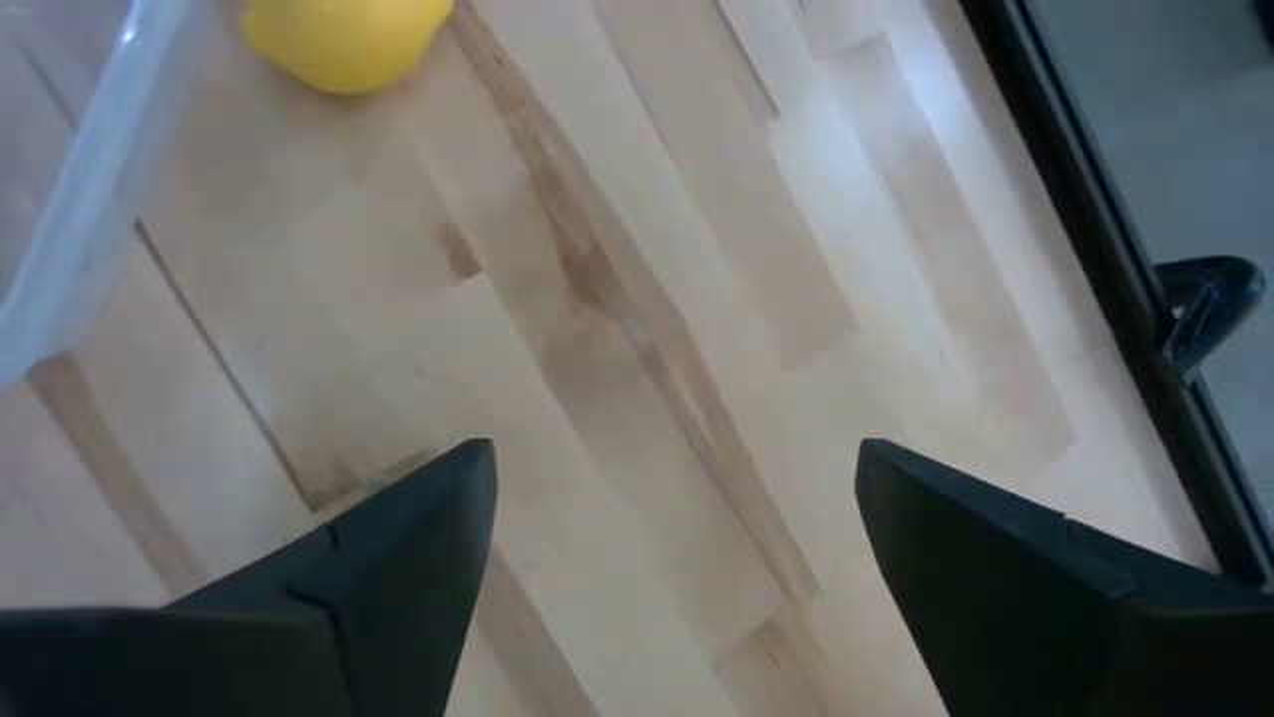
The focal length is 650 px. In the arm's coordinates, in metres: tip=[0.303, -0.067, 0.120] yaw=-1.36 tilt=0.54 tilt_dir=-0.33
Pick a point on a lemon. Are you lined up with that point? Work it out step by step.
Lemon: pixel (347, 42)
Going straight down, the gripper lands at: (557, 442)
Gap right in the image ~ -0.073 m
Gap up in the image ~ 0.120 m
Image right, in the arm's axes = (cos(yaw), sin(yaw)) = (cos(-1.36), sin(-1.36)) = (0.209, -0.978)
Image up, in the arm's axes = (-sin(yaw), cos(yaw)) = (0.978, 0.209)
Move = gap right * image right + gap up * image up = -0.073 * (0.209, -0.978) + 0.120 * (0.978, 0.209) = (0.102, 0.096) m
Goal = tip + move = (0.303, -0.067) + (0.102, 0.096) = (0.405, 0.029) m
Length of the move = sqrt(0.102**2 + 0.096**2) = 0.140 m
Lined up (within 0.02 m)? 0.140 >= 0.02, so no
